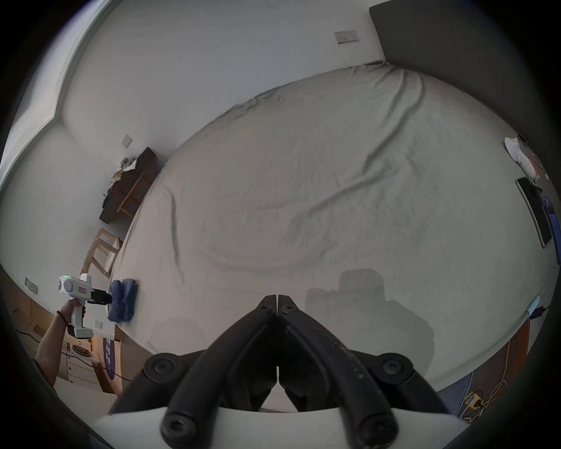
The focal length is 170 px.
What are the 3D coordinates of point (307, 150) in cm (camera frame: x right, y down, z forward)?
(6.2, -17.0, 35.0)

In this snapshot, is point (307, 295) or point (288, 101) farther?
point (288, 101)

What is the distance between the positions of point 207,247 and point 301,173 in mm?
244

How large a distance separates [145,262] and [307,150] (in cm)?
60.9

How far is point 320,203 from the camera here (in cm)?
26.0

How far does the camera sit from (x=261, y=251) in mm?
258

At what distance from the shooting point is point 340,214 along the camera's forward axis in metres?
0.234

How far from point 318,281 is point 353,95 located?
2.066 feet

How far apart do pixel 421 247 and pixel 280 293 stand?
0.635 ft

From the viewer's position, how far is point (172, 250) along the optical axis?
14.94 inches

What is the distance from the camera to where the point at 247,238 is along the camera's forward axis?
0.286 metres

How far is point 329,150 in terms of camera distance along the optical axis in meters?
0.319

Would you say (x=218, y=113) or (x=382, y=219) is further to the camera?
(x=218, y=113)

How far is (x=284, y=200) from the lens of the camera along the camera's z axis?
29.6cm

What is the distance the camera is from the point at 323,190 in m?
0.271

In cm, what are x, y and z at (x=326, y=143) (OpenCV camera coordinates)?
(10.3, -18.3, 33.8)

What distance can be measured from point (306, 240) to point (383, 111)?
0.420m

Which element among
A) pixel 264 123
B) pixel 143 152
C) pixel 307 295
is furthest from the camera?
pixel 143 152

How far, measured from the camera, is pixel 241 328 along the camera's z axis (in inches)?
2.68

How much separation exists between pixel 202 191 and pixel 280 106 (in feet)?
1.711

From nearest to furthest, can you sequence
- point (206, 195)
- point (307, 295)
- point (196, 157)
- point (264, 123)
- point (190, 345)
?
point (307, 295)
point (190, 345)
point (206, 195)
point (264, 123)
point (196, 157)

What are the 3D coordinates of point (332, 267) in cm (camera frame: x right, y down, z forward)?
(6.6, 5.3, 20.0)

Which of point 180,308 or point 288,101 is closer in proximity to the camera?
point 180,308
